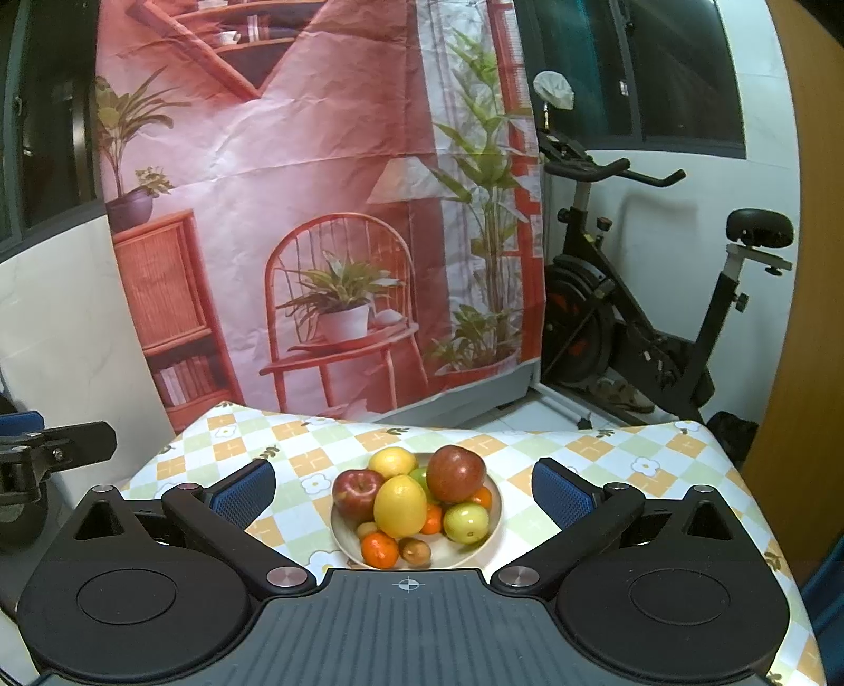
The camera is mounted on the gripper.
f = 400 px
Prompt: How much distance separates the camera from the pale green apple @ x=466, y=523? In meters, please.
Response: The camera is 0.374 meters from the pale green apple @ x=466, y=523.

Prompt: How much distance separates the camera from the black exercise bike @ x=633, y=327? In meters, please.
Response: The camera is 1.047 meters from the black exercise bike @ x=633, y=327.

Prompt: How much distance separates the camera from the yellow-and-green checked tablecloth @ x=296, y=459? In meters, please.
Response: The camera is 0.559 meters from the yellow-and-green checked tablecloth @ x=296, y=459.

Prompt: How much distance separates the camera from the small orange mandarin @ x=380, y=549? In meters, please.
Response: The camera is 0.357 meters from the small orange mandarin @ x=380, y=549.

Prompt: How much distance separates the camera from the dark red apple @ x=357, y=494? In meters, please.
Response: The camera is 0.405 meters from the dark red apple @ x=357, y=494.

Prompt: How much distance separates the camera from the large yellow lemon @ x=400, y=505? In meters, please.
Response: The camera is 0.365 meters from the large yellow lemon @ x=400, y=505.

